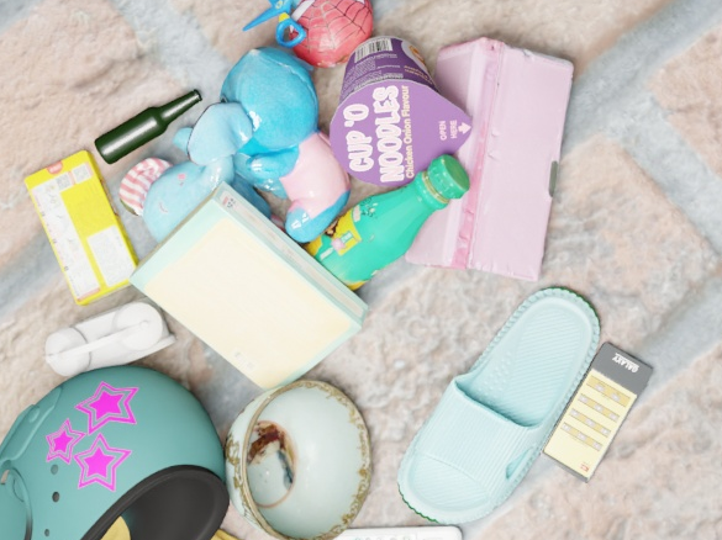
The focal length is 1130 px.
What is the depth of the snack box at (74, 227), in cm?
121.2
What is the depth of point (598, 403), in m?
1.137
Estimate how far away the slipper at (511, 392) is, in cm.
112.9
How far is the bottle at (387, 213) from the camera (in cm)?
111.6
